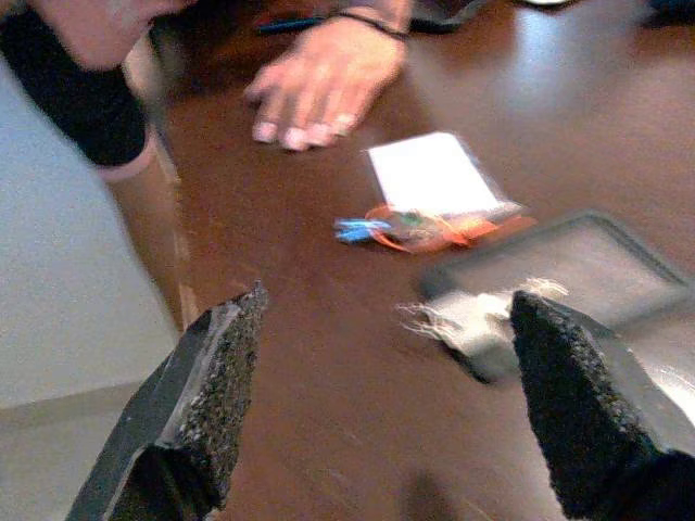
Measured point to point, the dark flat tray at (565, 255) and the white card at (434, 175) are 4.2in apart.
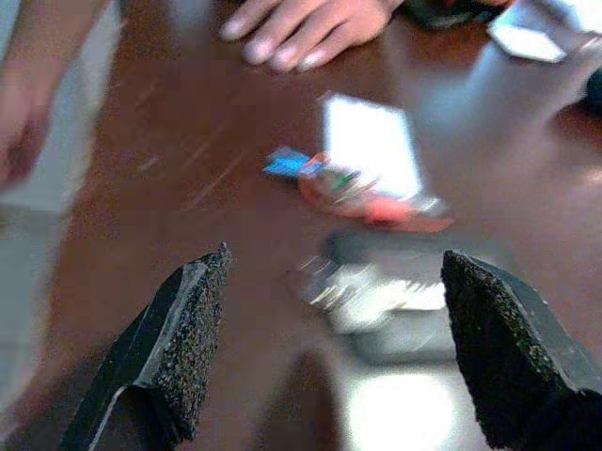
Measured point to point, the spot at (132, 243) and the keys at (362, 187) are 4.7in apart.
